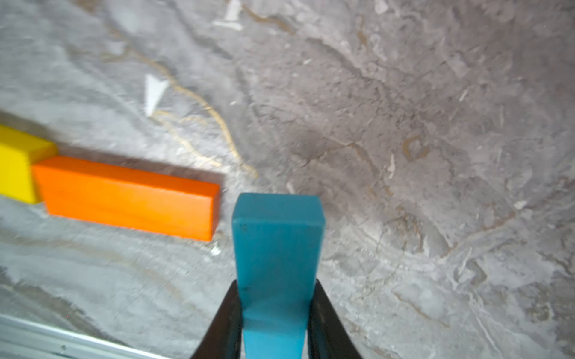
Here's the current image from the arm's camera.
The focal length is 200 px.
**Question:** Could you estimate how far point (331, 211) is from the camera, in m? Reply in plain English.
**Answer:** Point (331, 211) is at a depth of 0.120 m.

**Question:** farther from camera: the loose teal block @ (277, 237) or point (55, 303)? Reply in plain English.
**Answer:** Between the loose teal block @ (277, 237) and point (55, 303), the more distant from the lens is point (55, 303).

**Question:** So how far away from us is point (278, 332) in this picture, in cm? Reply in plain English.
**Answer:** Point (278, 332) appears at a camera distance of 9.0 cm.

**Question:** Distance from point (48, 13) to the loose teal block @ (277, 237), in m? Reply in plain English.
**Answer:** The straight-line distance between the loose teal block @ (277, 237) and point (48, 13) is 0.128 m.

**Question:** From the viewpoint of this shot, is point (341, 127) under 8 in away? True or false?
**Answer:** True

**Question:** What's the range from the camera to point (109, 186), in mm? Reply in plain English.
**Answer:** From the viewpoint of this photo, point (109, 186) is 100 mm away.

